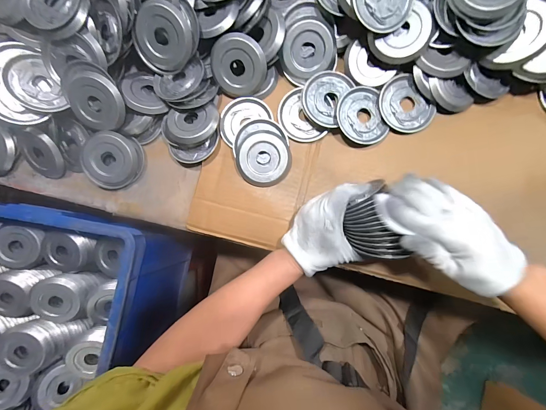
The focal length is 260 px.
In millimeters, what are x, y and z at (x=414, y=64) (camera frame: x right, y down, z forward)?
(207, -205, 374)

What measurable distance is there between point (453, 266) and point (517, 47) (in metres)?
0.318

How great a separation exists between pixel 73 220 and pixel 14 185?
0.182 m

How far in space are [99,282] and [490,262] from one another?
24.55 inches

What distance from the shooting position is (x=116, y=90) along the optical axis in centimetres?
38.6

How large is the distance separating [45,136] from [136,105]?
159mm

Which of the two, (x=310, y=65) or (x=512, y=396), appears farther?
(x=512, y=396)

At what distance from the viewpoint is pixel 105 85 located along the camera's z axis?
379 millimetres

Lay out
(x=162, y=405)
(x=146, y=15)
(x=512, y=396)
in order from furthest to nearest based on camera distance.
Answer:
1. (x=512, y=396)
2. (x=146, y=15)
3. (x=162, y=405)

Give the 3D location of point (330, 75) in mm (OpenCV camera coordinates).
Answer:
(90, -201, 399)

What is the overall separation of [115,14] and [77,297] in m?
0.455

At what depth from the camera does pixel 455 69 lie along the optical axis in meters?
0.363

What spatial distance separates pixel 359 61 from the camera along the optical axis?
391mm

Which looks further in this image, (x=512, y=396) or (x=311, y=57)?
(x=512, y=396)

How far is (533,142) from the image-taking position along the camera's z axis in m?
0.382

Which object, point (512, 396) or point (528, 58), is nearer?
point (528, 58)

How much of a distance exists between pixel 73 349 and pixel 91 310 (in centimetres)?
6.1

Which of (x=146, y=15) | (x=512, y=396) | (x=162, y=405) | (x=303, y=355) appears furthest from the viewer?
(x=512, y=396)

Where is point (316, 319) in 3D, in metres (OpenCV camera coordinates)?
(0.069, 0.183, 0.411)

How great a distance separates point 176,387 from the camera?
0.699ft

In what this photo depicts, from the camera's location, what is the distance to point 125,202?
438mm

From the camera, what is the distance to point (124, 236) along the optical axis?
15.45 inches

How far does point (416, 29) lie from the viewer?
359 millimetres
